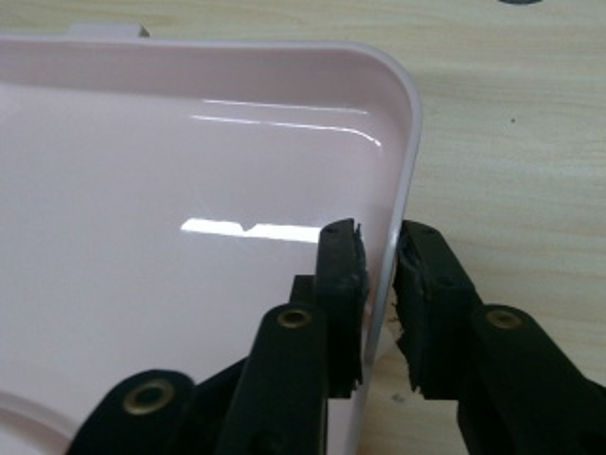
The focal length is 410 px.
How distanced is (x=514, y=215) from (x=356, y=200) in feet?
0.324

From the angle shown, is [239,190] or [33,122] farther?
[33,122]

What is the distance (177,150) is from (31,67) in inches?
2.81

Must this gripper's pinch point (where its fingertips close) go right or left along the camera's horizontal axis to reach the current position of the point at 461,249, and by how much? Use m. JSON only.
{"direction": "right", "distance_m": 0.055}

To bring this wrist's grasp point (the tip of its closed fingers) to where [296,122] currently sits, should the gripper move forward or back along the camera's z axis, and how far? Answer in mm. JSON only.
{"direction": "forward", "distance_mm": 25}

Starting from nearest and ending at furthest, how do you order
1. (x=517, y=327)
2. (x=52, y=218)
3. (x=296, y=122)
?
(x=517, y=327) → (x=296, y=122) → (x=52, y=218)

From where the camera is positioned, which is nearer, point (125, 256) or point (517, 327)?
point (517, 327)

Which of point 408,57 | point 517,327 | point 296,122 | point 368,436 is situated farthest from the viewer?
point 408,57

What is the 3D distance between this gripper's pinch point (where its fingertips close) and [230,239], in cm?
5.0

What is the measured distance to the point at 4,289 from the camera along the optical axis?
16.3 cm

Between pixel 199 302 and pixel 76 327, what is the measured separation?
0.150 feet

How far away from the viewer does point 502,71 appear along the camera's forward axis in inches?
7.58

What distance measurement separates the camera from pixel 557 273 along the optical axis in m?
0.171

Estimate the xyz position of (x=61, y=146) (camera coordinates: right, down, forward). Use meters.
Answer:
(-0.096, -0.032, 0.173)

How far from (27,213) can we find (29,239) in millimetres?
12

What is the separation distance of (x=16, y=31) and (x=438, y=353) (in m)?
0.371

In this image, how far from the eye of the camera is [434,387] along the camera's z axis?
0.074 meters

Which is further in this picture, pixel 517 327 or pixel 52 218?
pixel 52 218

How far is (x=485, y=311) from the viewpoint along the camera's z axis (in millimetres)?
69

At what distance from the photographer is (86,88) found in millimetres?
171

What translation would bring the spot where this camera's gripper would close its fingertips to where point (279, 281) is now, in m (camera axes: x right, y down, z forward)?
(-0.026, 0.010, 0.015)

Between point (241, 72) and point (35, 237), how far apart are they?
10.6 centimetres

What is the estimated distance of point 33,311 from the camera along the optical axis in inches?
6.04

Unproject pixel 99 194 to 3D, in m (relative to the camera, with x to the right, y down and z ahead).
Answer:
(-0.076, -0.012, 0.162)

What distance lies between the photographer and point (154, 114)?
16.1 centimetres

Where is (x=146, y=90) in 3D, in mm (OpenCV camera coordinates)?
(-57, -50, 156)

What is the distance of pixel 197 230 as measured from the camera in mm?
142
